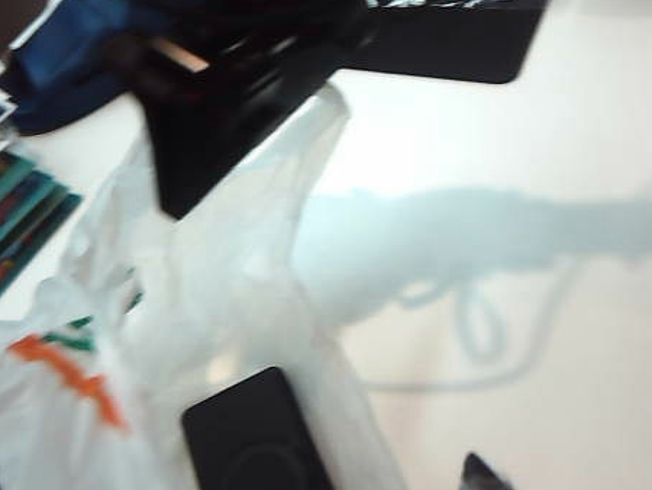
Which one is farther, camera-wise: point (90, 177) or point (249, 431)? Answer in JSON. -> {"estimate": "point (90, 177)"}
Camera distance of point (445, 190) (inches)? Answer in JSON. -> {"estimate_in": 18.8}
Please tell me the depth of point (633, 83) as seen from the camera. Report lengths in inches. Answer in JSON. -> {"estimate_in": 19.6}
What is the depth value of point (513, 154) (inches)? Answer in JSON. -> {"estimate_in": 19.0}
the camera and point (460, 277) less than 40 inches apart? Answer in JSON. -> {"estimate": true}
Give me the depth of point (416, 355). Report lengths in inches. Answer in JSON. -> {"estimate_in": 16.1}
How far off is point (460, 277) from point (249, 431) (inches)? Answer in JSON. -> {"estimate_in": 6.5}
